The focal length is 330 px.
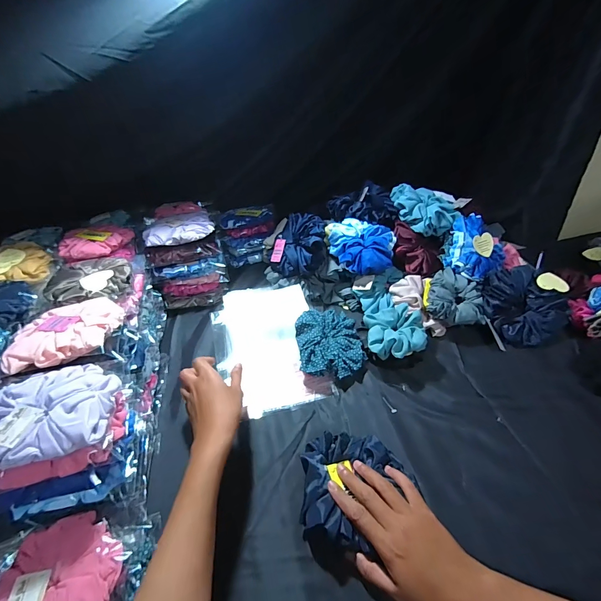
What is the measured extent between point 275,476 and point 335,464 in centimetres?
8.1

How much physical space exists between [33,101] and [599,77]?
2.814 ft

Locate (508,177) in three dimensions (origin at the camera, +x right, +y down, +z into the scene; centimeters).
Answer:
(44.8, -26.5, 71.4)

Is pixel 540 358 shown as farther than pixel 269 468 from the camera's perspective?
Yes

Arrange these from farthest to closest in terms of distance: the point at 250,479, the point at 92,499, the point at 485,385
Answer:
the point at 485,385 > the point at 250,479 > the point at 92,499

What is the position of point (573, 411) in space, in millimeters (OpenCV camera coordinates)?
(378, 154, 458)

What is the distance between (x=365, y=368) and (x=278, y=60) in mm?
615

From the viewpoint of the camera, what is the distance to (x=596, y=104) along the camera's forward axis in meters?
0.56

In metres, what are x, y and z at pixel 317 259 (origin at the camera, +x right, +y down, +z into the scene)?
(0.031, -0.077, 0.613)

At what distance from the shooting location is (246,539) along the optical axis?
37.2cm

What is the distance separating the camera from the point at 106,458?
341mm

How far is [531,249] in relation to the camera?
30.06 inches

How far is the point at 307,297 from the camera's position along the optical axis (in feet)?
2.15

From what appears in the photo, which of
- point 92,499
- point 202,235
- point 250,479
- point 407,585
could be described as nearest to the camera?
point 407,585

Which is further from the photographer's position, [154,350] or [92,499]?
[154,350]

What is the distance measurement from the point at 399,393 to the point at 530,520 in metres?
0.20

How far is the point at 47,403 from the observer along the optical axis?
1.110 ft

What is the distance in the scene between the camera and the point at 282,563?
0.35m

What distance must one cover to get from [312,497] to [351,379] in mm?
190

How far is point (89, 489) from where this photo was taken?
0.34 metres

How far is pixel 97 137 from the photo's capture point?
2.563 ft

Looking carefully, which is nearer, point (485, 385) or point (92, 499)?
point (92, 499)
